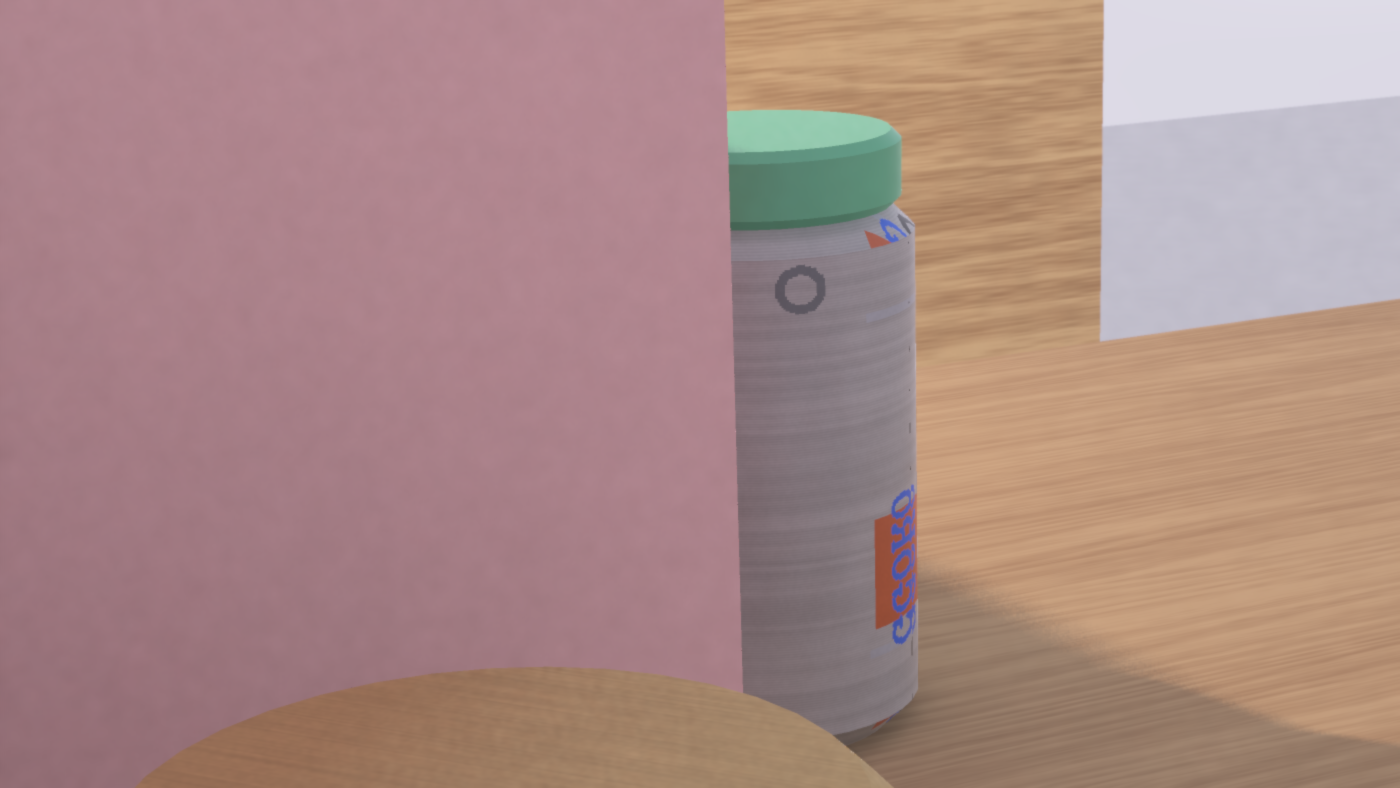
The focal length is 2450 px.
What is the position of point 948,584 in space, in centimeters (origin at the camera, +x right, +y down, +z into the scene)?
(6.0, 4.6, 59.3)

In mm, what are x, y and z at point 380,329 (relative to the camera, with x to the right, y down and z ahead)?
(-39, -8, 297)

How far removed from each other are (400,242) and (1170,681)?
0.282 m

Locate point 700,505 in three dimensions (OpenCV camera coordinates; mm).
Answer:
(0, 15, 325)

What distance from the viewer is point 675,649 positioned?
32.8 centimetres

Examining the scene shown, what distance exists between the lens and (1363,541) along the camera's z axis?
61.5 cm

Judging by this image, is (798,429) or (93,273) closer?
(93,273)

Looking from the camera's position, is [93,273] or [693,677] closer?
[93,273]

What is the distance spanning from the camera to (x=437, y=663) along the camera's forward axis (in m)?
0.311

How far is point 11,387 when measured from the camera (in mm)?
277

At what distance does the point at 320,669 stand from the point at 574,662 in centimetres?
3.5

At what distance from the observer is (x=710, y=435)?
32.4cm

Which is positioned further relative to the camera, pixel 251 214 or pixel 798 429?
pixel 798 429

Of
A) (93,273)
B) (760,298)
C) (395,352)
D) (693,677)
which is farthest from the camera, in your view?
(760,298)

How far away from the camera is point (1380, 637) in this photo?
0.550 metres

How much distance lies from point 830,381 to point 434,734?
25.2 centimetres

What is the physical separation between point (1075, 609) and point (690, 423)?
271 millimetres

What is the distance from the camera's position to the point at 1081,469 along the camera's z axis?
683mm

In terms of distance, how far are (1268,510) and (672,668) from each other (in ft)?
1.145

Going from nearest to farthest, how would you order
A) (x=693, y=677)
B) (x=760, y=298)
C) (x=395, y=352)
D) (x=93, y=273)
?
(x=93, y=273) < (x=395, y=352) < (x=693, y=677) < (x=760, y=298)

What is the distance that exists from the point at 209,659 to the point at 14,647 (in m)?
0.024

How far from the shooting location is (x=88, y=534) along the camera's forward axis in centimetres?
28.5

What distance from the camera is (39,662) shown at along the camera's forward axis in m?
0.285
